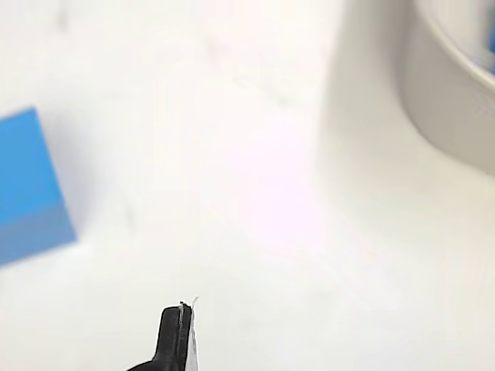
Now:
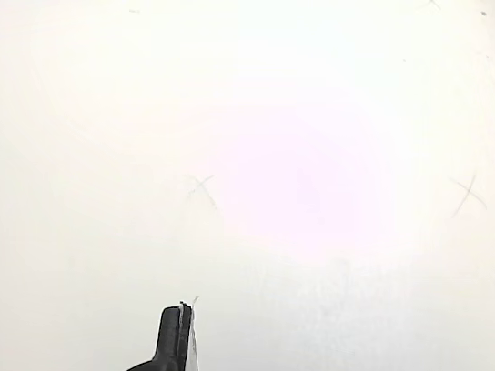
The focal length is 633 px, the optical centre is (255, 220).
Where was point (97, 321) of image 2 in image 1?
out of view
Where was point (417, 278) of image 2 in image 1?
out of view
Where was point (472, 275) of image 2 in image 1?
out of view
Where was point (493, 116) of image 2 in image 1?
out of view
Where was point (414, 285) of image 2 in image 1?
out of view
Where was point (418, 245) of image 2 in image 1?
out of view
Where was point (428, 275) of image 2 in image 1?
out of view
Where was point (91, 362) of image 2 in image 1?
out of view
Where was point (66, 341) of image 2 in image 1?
out of view
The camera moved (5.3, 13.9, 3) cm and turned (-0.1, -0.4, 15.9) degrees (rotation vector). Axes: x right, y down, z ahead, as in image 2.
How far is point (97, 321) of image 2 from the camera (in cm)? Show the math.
Match in image 1: out of view, so can't triangulate
Estimated depth ≈ 20.8 cm
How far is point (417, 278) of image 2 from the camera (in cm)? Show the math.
Match in image 1: out of view, so can't triangulate
Estimated depth ≈ 22.0 cm
